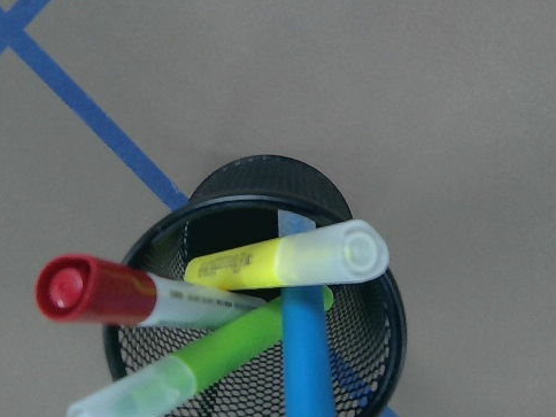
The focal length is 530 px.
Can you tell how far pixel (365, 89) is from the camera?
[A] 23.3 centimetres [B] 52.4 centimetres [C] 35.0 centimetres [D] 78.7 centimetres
[A]
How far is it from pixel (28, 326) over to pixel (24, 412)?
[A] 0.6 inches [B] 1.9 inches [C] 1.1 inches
[B]
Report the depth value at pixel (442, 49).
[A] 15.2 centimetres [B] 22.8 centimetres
[B]
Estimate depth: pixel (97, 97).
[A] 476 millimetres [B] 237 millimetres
[B]
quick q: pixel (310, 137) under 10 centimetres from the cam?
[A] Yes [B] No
[B]
